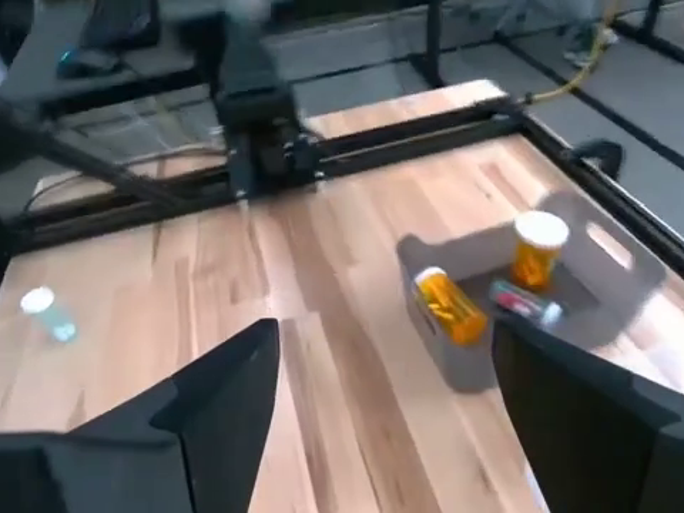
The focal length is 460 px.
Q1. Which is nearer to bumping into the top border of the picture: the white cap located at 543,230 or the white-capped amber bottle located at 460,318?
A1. the white cap

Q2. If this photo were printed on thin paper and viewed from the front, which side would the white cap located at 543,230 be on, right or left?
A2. right

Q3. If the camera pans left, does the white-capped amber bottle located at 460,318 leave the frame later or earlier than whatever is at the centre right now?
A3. earlier

